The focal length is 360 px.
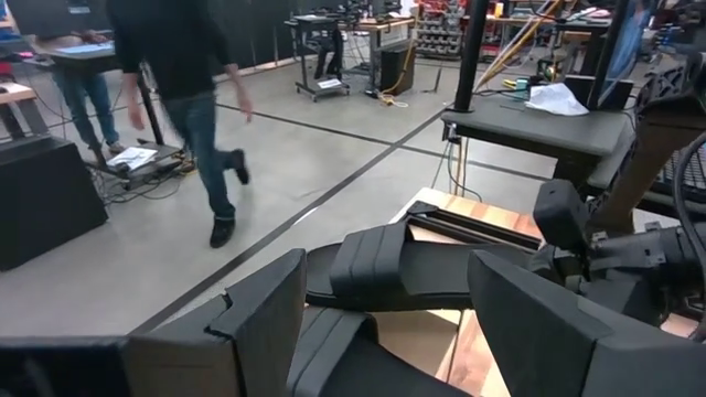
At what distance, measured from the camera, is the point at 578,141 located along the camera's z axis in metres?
0.891

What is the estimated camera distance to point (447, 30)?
5389mm

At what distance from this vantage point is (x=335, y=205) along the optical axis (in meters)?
2.465

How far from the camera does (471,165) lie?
2.886m

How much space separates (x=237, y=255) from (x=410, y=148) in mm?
1825

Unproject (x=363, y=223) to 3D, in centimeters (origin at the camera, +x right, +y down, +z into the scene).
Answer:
(4.7, 13.9, 229.0)

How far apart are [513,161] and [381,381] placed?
2943 mm

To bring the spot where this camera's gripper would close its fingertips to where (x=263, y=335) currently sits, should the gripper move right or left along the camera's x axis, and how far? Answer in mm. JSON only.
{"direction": "left", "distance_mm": 28}

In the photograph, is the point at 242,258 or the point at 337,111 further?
the point at 337,111

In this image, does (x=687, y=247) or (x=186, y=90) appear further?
(x=186, y=90)

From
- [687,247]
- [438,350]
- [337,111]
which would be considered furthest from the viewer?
[337,111]

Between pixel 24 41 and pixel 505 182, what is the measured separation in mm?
3434

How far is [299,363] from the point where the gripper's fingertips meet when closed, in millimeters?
256

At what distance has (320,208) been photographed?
2.444m

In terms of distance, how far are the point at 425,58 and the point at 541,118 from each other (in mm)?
5217

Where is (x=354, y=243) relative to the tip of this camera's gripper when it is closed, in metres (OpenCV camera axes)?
(-0.012, 0.030, 0.313)

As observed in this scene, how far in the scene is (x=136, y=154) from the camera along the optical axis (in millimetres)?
2904

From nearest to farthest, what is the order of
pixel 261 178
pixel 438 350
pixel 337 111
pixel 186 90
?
pixel 438 350
pixel 186 90
pixel 261 178
pixel 337 111

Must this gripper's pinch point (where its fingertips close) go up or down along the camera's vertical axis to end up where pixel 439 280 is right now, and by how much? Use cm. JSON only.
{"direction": "down", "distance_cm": 6.9}

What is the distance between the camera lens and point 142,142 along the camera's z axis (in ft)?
10.397

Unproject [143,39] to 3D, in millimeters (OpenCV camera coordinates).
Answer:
(-948, -726, 1580)

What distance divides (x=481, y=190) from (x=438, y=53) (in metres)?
3.759

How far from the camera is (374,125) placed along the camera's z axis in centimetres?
371.2

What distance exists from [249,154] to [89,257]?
4.900 feet

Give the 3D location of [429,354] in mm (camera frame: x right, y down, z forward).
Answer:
(81, 169, 394)

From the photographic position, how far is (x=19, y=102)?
6.939 feet
